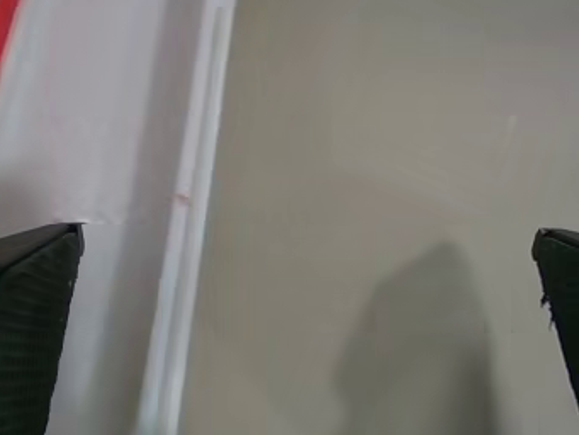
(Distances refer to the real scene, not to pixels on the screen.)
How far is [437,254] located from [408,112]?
0.090 ft

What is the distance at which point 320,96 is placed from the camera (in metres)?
0.124

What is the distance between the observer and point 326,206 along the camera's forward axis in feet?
0.384

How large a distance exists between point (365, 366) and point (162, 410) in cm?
3.3

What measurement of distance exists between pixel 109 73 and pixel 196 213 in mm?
35

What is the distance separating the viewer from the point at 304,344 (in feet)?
0.359

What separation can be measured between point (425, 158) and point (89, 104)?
63mm

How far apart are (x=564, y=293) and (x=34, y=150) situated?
91 mm

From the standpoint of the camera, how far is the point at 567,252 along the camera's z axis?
96 millimetres

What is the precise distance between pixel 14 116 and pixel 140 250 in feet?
0.117

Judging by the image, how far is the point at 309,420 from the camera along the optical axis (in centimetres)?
10.5

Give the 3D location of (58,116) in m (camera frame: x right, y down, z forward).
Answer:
(-0.043, -0.019, 0.122)

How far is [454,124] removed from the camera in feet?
0.415

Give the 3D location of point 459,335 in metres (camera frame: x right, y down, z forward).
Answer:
(0.028, 0.020, 0.113)

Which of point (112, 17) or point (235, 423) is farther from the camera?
point (112, 17)

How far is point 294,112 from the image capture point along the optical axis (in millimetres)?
122

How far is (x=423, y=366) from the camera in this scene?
0.362 feet

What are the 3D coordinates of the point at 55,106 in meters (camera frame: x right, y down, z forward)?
(-0.044, -0.021, 0.123)

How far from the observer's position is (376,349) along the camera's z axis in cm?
11.1
